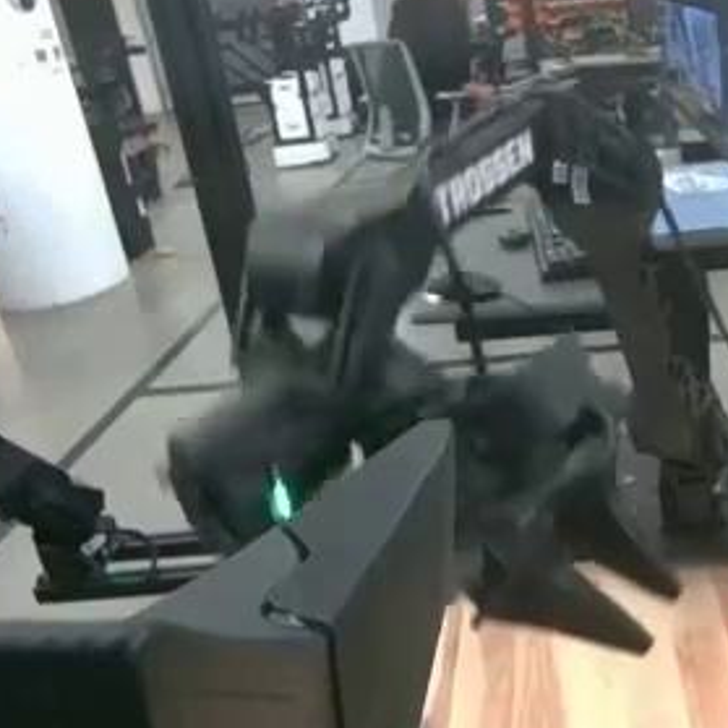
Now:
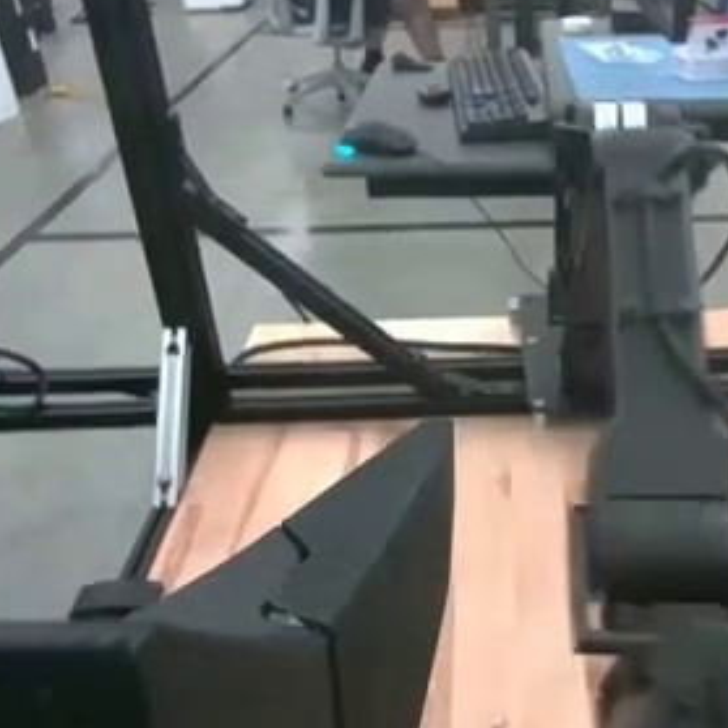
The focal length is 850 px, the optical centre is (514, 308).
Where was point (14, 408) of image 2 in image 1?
[132, 573]
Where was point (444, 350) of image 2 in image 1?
hidden
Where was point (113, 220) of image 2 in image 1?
[216, 371]
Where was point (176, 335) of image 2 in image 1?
hidden
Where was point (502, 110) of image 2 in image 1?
[580, 248]
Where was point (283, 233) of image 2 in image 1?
hidden
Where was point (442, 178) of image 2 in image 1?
[526, 318]
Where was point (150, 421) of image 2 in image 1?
hidden
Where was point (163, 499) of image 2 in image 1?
hidden
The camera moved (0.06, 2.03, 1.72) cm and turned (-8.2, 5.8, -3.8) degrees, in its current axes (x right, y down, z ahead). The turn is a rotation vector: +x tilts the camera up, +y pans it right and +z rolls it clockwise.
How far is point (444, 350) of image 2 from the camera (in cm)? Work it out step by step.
Match in image 1: hidden, so can't triangulate
Depth ≈ 89.5 cm
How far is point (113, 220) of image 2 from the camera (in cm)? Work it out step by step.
Match in image 1: (216, 371)
Lens distortion: small
Corrected for the turn = (216, 371) rotated by (8.2, -5.8, 3.8) degrees = (115, 225)
Shift in y = 225 - 220 = 5 px, too small to triangulate
Depth ≈ 329.3 cm
